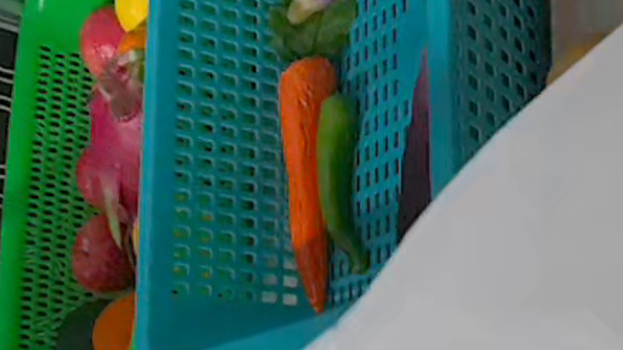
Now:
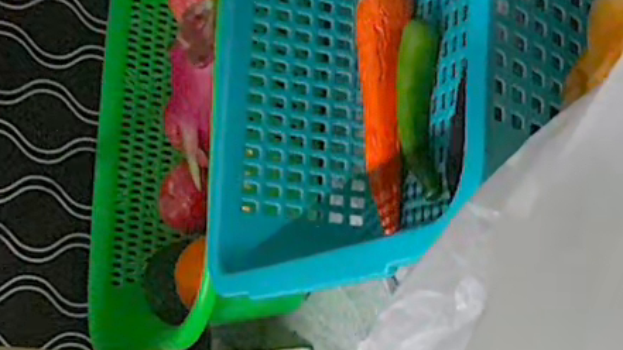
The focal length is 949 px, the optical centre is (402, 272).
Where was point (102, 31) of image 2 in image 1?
[8, 81]
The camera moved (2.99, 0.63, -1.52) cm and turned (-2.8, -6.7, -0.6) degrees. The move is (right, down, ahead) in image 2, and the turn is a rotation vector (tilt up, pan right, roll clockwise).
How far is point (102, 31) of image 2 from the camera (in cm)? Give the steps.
Match in image 1: (8, 81)
Lens distortion: small, but non-square pixels can throw off triangulation
Estimated depth: about 86.9 cm
